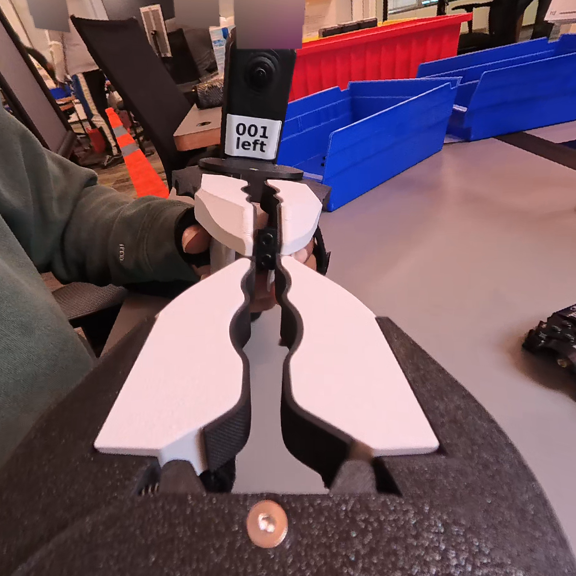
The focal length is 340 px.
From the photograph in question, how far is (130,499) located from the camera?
5.5cm

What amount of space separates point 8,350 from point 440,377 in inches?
9.06

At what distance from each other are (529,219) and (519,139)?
273mm

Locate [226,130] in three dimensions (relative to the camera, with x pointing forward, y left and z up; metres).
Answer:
(0.244, 0.045, 0.114)

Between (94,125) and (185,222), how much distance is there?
15.135 ft

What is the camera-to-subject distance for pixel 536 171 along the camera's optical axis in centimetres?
46.5

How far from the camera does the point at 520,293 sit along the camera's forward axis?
29.1 centimetres

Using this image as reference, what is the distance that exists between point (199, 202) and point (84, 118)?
497.1 cm

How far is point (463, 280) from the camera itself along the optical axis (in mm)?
313

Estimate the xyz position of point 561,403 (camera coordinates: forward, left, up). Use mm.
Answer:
(214, -159, -67)

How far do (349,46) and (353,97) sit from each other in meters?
0.16

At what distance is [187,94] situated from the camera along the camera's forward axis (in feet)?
6.19

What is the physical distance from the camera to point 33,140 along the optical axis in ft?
1.00

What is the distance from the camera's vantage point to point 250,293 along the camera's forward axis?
0.12 metres

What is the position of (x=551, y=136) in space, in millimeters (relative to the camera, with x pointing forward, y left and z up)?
(554, -404, 234)

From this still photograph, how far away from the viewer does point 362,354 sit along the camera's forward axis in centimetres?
8.5

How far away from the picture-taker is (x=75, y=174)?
1.136 ft
